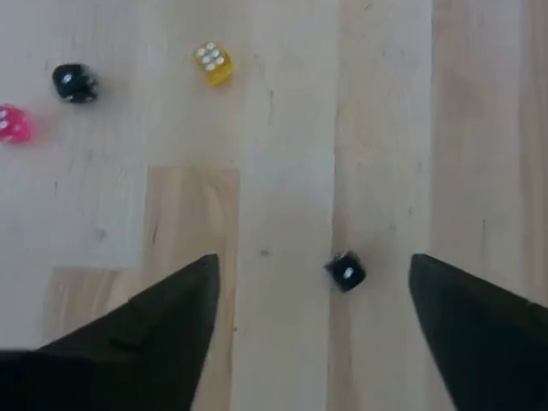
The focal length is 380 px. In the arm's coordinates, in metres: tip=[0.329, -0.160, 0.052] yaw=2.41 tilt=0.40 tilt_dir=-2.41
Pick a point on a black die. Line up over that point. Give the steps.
Black die: pixel (346, 270)
Spot straight below the gripper: (298, 249)
Gap right in the image ≈ 0.019 m
Gap up in the image ≈ -0.007 m
Image right, in the arm's axes = (cos(yaw), sin(yaw)) = (cos(2.41), sin(2.41)) = (-0.744, 0.668)
Image up, in the arm's axes = (-sin(yaw), cos(yaw)) = (-0.668, -0.744)
Move = gap right · image right + gap up · image up = 0.019 · (-0.744, 0.668) + (-0.007) · (-0.668, -0.744) = (-0.009, 0.018) m
Goal = tip + move = (0.329, -0.160) + (-0.009, 0.018) = (0.320, -0.142) m
Length of the move = √((-0.009)² + 0.018²) = 0.02012 m
Lined up before moving (within 0.02 m)? 0.02012 ≥ 0.02, so no
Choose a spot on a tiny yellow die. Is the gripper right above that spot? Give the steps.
Tiny yellow die: pixel (212, 57)
Spot straight below the gripper: (298, 249)
Gap right in the image ≈ -0.039 m
Gap up in the image ≈ 0.087 m
Image right, in the arm's axes = (cos(yaw), sin(yaw)) = (cos(2.41), sin(2.41)) = (-0.744, 0.668)
Image up, in the arm's axes = (-sin(yaw), cos(yaw)) = (-0.668, -0.744)
Move = gap right · image right + gap up · image up = -0.039 · (-0.744, 0.668) + 0.087 · (-0.668, -0.744) = (-0.029, -0.091) m
Goal = tip + move = (0.329, -0.160) + (-0.029, -0.091) = (0.300, -0.251) m
Length of the move = √((-0.029)² + (-0.091)²) = 0.096 m
Lined up (within 0.02 m)? 0.096 ≥ 0.02, so no
